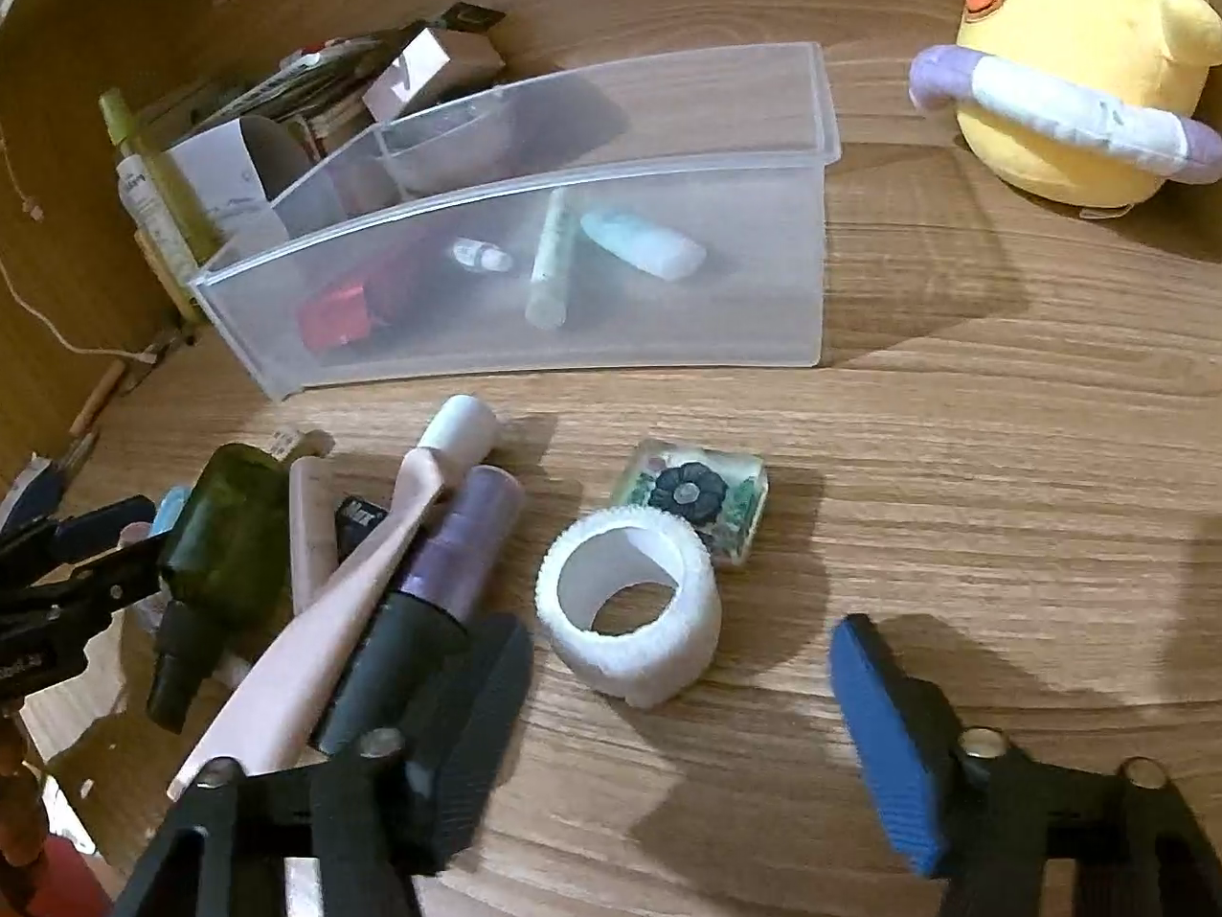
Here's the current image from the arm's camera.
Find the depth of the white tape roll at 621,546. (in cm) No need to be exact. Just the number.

13

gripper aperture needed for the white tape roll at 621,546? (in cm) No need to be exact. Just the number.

4

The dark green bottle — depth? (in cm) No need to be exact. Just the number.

14

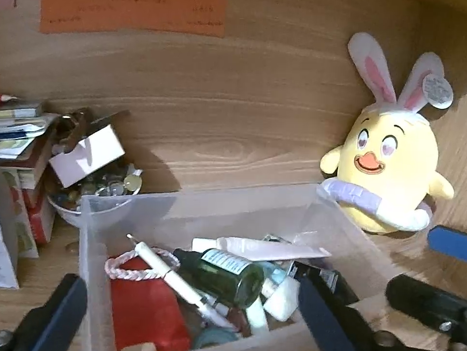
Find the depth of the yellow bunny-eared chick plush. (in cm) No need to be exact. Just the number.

31

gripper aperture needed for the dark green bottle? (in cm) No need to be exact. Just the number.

4

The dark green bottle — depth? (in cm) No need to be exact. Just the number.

23

